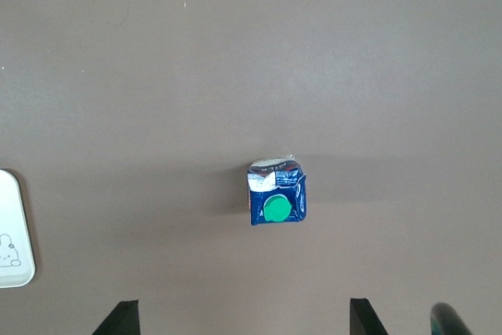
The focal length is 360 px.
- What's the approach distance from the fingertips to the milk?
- 26.4 cm
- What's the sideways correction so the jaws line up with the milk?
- 2.4 cm right
